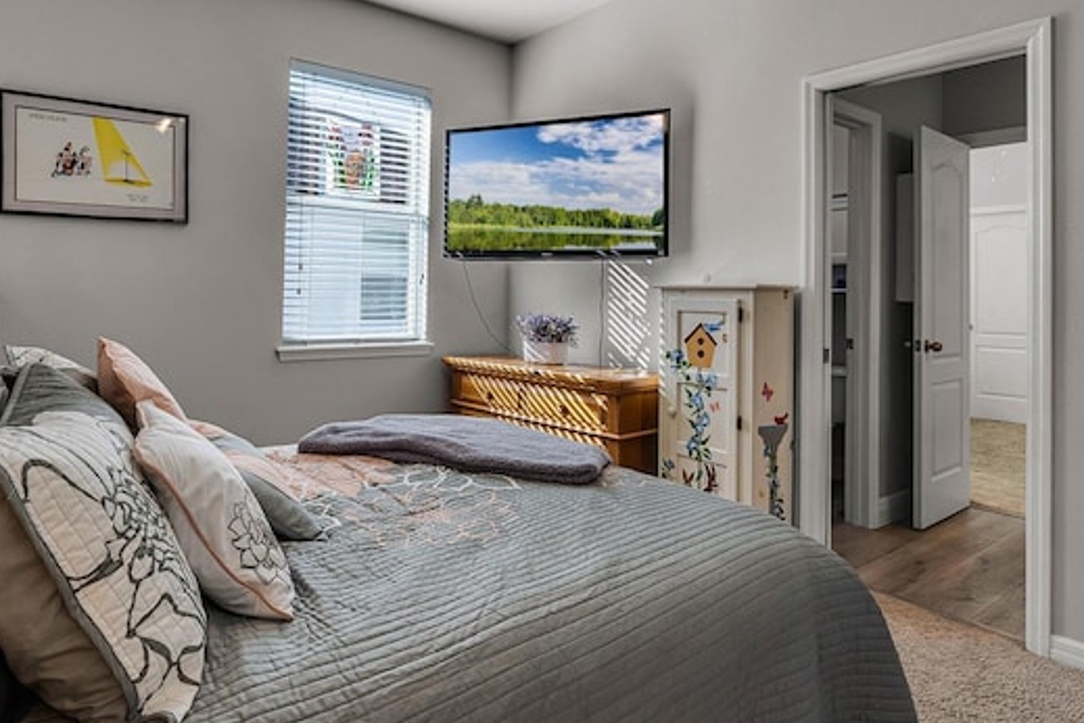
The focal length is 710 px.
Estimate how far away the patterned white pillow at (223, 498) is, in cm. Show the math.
Opposite edges: (151, 401), (260, 618)
Actual size ~ 39.6 cm
Size in the image = sqrt((260 - 151)**2 + (618 - 401)**2) = 243 px
Depth = focal length * actual size / size in the image = 710 * 39.6 / 243 = 115.7 cm
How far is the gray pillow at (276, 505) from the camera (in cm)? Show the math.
Opposite edges: (240, 469), (312, 540)
Actual size ~ 20.6 cm
Size in the image = sqrt((312 - 240)**2 + (540 - 469)**2) = 101 px
Depth = focal length * actual size / size in the image = 710 * 20.6 / 101 = 144.8 cm
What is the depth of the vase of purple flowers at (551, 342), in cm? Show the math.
Opposite edges: (517, 328), (578, 328)
Actual size ~ 34.0 cm
Size in the image = 578 - 517 = 61 px
Depth = focal length * actual size / size in the image = 710 * 34.0 / 61 = 395.7 cm
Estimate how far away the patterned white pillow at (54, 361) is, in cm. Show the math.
Opposite edges: (4, 353), (96, 376)
Actual size ~ 23.3 cm
Size in the image = sqrt((96 - 4)**2 + (376 - 353)**2) = 95 px
Depth = focal length * actual size / size in the image = 710 * 23.3 / 95 = 174.1 cm
